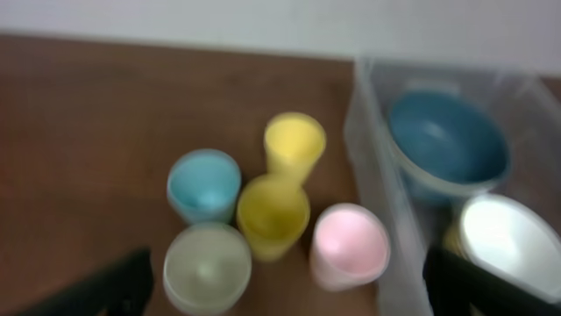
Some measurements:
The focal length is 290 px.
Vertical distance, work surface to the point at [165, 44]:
0.0 in
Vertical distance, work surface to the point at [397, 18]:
3.9 in
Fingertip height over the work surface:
10.4 in
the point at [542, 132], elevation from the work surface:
4.2 in
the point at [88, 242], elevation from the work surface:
0.0 in
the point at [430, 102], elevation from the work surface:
3.6 in
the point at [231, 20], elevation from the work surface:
2.5 in
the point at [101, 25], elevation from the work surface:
1.3 in
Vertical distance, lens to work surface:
14.2 in
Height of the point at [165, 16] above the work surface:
2.4 in
